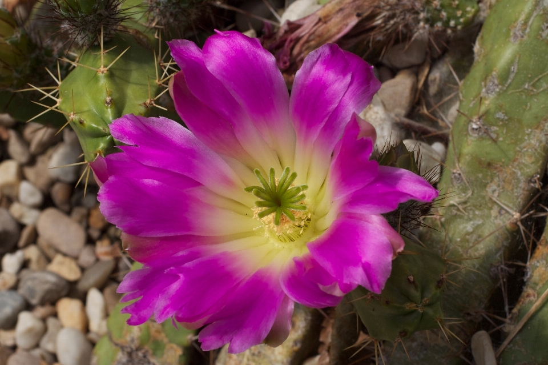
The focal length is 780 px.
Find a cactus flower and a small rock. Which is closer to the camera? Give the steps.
Cactus flower: pixel (253, 191), depth ≈ 19.0 cm
Small rock: pixel (382, 124), depth ≈ 26.7 cm
Comparison: 19.0 < 26.7
Closer to the camera: cactus flower
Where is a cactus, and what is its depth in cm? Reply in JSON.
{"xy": [108, 91], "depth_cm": 21.1}
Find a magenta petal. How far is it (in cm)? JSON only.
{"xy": [165, 210], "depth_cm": 18.8}
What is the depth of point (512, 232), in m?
0.229
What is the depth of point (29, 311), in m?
0.314
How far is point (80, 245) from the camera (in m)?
0.320
